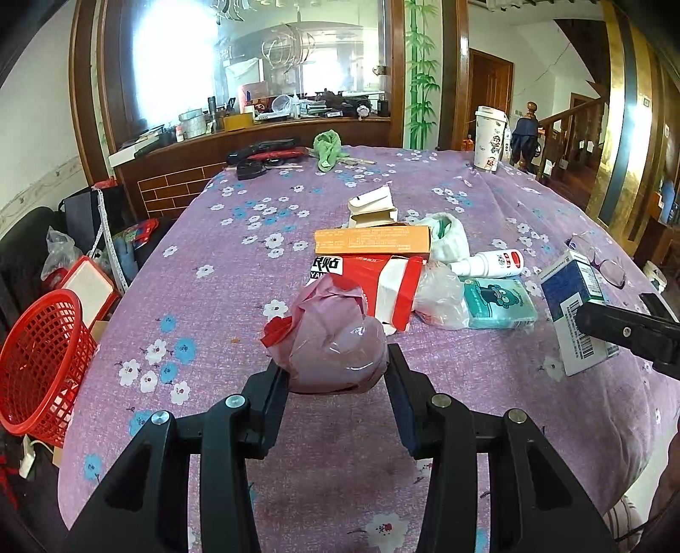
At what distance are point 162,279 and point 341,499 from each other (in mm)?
294

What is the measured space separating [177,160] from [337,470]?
1088 mm

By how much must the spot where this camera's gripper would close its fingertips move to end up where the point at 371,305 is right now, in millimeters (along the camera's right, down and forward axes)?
(24, -18, 62)

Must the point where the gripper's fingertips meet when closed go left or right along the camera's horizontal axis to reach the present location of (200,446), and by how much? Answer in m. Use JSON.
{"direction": "left", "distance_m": 0.043}

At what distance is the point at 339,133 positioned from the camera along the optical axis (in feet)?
2.595

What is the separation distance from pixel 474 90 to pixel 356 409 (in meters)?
5.245

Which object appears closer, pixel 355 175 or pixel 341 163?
pixel 355 175

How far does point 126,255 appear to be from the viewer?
71.4cm

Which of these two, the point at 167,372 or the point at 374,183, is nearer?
the point at 167,372

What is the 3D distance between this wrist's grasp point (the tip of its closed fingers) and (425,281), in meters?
0.098

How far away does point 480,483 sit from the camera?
108 millimetres

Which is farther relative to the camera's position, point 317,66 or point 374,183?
point 317,66

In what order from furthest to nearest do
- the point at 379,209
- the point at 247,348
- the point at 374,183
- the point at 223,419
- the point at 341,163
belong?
the point at 341,163 > the point at 374,183 > the point at 379,209 > the point at 247,348 > the point at 223,419

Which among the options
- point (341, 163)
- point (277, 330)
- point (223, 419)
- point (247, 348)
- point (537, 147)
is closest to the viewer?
point (223, 419)

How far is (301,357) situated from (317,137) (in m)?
0.653

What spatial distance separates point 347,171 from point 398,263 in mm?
413

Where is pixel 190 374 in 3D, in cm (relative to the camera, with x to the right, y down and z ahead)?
(-11.9, 7.3, 17.6)

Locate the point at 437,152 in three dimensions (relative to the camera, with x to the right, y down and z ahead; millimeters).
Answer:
(309, -409, 708)

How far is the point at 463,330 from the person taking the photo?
0.207 metres

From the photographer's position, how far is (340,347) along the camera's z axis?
3.60 inches

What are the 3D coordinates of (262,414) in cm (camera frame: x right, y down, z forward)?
(-2.4, 4.1, 7.2)

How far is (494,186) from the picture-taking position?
19.40 inches

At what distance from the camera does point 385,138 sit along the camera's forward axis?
2.755 feet

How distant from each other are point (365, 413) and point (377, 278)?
0.097 m

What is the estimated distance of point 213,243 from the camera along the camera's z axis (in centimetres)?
32.3

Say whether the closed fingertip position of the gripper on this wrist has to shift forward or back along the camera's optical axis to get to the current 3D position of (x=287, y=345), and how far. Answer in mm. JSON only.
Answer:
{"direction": "back", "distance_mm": 40}

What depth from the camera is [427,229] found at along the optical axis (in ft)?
0.671
